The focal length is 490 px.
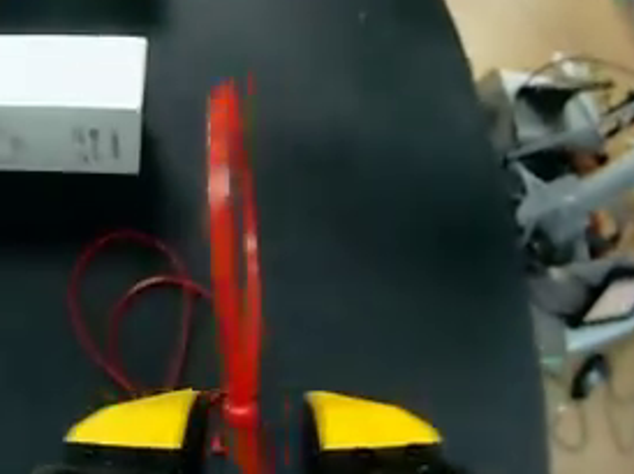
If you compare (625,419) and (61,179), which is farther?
(625,419)

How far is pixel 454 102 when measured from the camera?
54.8 centimetres

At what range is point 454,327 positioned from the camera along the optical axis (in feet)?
1.502

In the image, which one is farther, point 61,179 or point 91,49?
point 61,179

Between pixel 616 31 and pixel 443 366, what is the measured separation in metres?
2.931

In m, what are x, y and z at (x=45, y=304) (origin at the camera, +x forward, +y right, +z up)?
(0.337, -0.208, -0.057)

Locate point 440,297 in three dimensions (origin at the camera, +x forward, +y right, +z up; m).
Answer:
(0.462, 0.120, -0.059)

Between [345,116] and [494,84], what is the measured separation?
0.949 m

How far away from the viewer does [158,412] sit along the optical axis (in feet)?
0.313

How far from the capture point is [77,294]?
1.145 feet

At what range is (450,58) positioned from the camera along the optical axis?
571mm

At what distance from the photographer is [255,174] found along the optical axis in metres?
0.433

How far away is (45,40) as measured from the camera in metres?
0.285

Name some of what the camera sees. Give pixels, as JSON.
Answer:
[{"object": "thin red elastic tape", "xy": [237, 216]}]

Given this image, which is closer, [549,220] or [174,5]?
[174,5]

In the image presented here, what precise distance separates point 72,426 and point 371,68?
18.06 inches

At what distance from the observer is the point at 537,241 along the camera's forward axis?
4.081 feet

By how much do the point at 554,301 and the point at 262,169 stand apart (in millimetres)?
920
